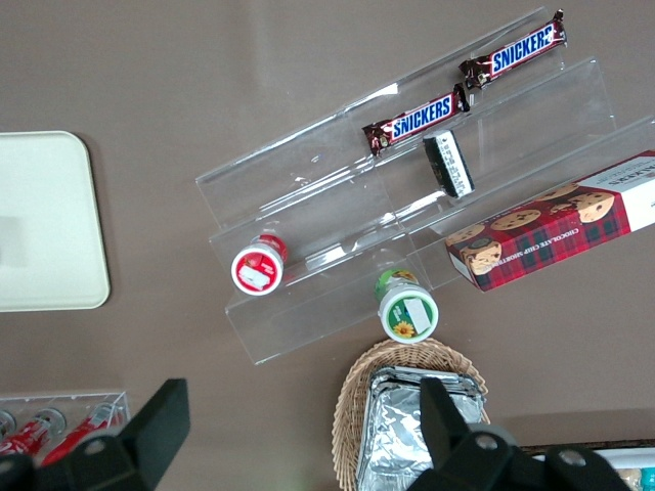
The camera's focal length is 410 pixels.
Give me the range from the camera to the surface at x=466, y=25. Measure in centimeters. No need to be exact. 52 cm.
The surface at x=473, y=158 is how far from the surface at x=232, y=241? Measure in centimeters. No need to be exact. 35 cm.
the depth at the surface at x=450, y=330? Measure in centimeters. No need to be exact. 61 cm.
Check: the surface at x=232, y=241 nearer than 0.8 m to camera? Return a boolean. True
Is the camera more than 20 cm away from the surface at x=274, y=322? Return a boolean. True
